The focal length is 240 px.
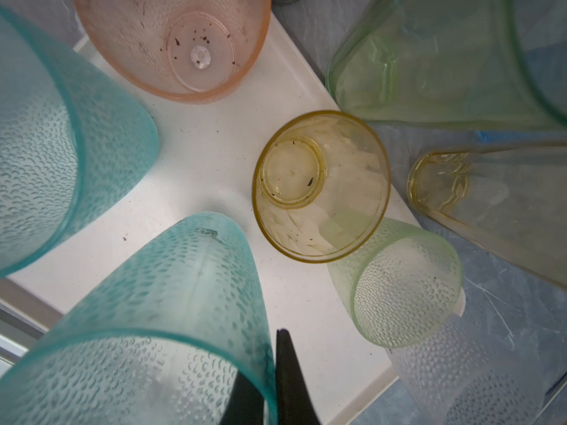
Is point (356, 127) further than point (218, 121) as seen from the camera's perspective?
No

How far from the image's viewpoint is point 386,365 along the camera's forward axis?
0.886 ft

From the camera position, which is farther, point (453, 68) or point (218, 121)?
point (218, 121)

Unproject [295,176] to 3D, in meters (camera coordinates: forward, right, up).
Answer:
(0.192, 0.009, 0.028)

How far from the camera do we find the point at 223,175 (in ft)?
0.605

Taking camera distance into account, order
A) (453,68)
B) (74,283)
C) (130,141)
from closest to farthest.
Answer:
(453,68) → (130,141) → (74,283)

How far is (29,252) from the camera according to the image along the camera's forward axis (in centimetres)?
7.2

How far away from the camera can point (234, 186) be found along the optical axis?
188mm

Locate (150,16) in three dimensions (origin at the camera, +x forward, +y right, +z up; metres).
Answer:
(0.130, -0.076, 0.105)

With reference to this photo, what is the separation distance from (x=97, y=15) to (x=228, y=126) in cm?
9.4

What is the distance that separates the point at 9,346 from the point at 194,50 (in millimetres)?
267

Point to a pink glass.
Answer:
[170, 48]

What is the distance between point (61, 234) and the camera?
0.229 feet

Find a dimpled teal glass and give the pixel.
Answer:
(149,331)

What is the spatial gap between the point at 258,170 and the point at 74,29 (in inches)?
6.15

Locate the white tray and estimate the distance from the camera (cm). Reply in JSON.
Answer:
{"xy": [207, 166], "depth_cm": 18.0}

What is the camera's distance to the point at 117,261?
0.185 m

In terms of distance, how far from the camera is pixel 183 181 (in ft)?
0.589

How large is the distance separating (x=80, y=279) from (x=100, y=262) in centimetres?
2.0

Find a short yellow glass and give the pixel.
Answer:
(321, 187)

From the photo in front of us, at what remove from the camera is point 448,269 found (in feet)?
0.499
